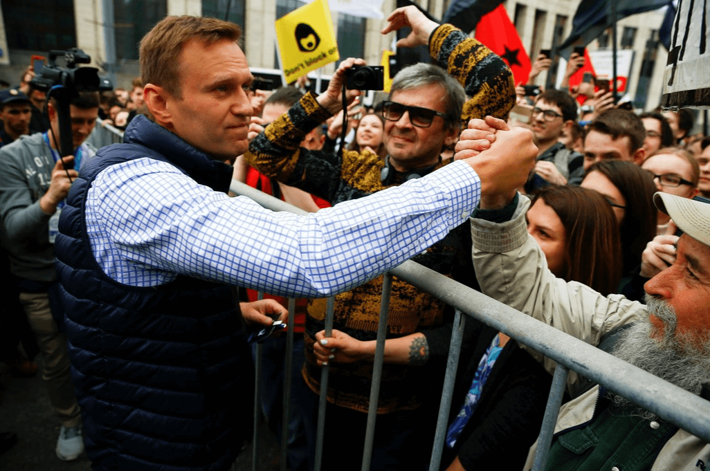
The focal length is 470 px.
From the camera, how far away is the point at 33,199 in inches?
115

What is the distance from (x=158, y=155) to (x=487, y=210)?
3.02 feet

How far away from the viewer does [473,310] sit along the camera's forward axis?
114 centimetres

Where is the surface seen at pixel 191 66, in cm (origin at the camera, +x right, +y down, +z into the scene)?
(-45, -47, 129)

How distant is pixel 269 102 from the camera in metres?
3.57

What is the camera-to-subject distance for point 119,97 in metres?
12.0

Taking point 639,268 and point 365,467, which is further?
point 639,268

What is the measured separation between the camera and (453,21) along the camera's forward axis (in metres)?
4.46

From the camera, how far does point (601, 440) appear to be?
3.89 ft

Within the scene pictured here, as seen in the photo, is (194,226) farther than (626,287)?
No

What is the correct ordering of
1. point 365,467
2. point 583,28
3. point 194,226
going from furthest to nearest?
point 583,28, point 365,467, point 194,226

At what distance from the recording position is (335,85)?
2109 mm

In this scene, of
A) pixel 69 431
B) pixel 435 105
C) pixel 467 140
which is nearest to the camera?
pixel 467 140

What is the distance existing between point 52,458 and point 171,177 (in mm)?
2654

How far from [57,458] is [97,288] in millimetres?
2257

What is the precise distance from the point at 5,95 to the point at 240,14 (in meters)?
17.5

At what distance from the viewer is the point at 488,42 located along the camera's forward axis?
5500mm

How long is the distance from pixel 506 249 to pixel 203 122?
0.95 metres

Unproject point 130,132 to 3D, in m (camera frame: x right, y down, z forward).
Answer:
(-0.62, -0.29, 1.30)

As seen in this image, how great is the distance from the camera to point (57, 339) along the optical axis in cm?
305

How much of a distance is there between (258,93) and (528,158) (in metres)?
3.63

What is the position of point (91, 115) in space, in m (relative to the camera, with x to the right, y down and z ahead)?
(-1.74, -0.79, 3.10)
